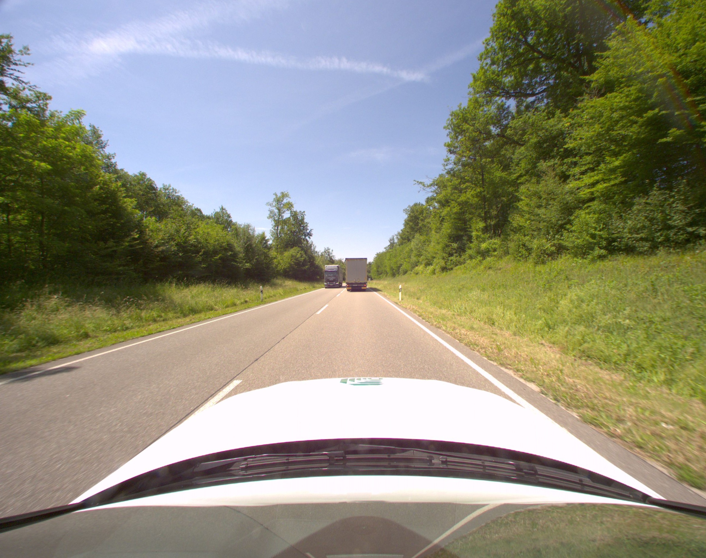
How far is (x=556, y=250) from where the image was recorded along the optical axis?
14022 mm

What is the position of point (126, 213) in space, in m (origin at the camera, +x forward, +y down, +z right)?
(18.03, -4.29, -15.82)

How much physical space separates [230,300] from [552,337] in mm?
16674

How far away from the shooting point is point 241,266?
2771cm

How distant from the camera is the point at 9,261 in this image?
34.7ft

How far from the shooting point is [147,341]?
6.89 m

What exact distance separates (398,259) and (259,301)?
4354 centimetres

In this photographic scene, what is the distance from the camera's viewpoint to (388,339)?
6582mm

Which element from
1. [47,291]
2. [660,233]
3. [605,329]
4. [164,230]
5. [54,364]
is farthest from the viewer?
[164,230]

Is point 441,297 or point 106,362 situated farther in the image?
point 441,297

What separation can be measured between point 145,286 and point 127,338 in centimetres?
933

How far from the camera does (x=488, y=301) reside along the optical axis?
35.5ft

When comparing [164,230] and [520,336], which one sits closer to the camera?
[520,336]

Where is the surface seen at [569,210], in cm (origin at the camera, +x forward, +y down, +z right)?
(1520, -382, 1215)

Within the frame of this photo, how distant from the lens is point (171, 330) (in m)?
8.43

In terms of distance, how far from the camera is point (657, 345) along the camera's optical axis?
164 inches

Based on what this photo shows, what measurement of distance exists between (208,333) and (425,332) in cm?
637

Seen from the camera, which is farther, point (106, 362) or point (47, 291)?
point (47, 291)

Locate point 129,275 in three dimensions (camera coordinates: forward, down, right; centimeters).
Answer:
(1542, -11, -1331)

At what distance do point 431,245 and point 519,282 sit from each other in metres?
29.6

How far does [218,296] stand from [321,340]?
12504 mm

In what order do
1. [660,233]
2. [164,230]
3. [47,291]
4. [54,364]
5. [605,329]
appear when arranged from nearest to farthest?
[54,364] < [605,329] < [660,233] < [47,291] < [164,230]

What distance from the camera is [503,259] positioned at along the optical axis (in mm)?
21264
